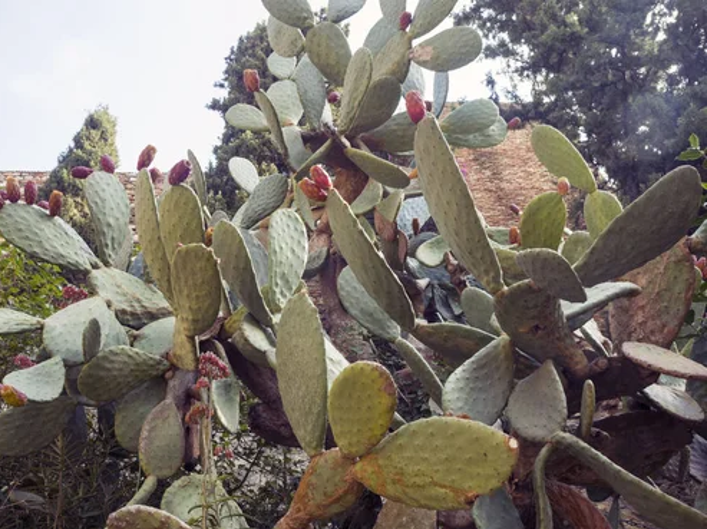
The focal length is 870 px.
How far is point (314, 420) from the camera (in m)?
1.80
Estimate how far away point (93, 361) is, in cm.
222.4
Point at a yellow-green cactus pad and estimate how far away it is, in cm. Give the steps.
Position in the image: (439, 463)
Edge pixels: (354, 473), (518, 452)
Size in the image = sqrt((518 - 354)**2 + (473 - 452)**2) = 165 px
True size ~ 30.0 cm
Depth = focal length * true size / size in the image = 870 * 30.0 / 165 = 158.2 cm
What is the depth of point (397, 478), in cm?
162.5
